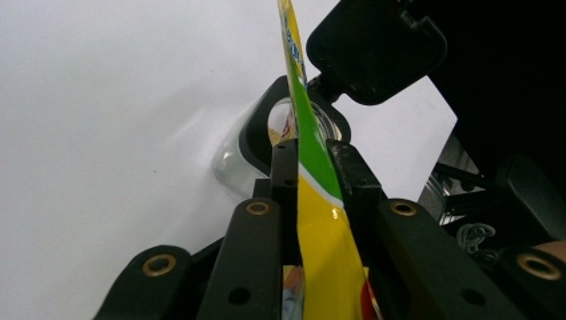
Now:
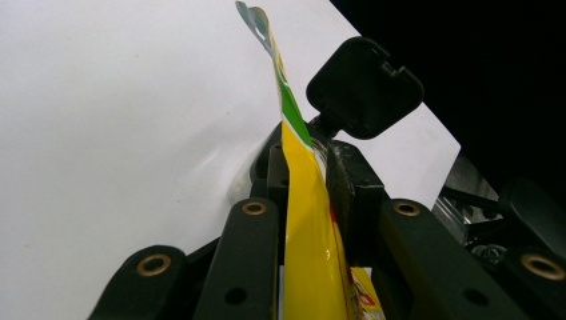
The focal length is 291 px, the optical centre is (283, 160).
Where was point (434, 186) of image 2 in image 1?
[429, 160]
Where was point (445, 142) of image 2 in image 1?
[443, 113]
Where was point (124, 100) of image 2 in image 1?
[86, 49]
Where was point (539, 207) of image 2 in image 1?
[533, 182]
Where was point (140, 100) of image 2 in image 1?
[107, 51]
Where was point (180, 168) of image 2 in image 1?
[157, 133]
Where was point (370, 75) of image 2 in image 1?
[385, 26]
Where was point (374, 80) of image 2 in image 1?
[389, 33]
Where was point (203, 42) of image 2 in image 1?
out of view
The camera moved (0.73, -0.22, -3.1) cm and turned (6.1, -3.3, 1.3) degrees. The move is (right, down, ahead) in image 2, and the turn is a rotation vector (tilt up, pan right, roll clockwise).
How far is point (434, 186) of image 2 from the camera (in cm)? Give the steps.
In image 1: (429, 160)
Lens distortion: small
Corrected for the turn = (429, 160) rotated by (-6.1, 3.3, -1.3) degrees = (452, 188)
Parallax in x = 452 − 434 = 18 px
Pixels from centre = 452 − 283 = 169 px
Depth = (focal length × move right − pixels from centre × move ahead) ÷ parallax = (291 × 0.73 − 169 × (-3.1)) ÷ 18 = (212.43 − (-523.9)) ÷ 18 = 736.33 ÷ 18 = 40.9 cm
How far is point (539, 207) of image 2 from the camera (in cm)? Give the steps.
In image 1: (533, 182)
Lens distortion: small
Corrected for the turn = (533, 182) rotated by (-6.1, 3.3, -1.3) degrees = (568, 209)
Parallax in x = 568 − 539 = 29 px
Pixels from centre = 568 − 283 = 285 px
Depth = (focal length × move right − pixels from centre × move ahead) ÷ parallax = (291 × 0.73 − 285 × (-3.1)) ÷ 29 = (212.43 − (-883.5)) ÷ 29 = 1095.93 ÷ 29 = 37.8 cm
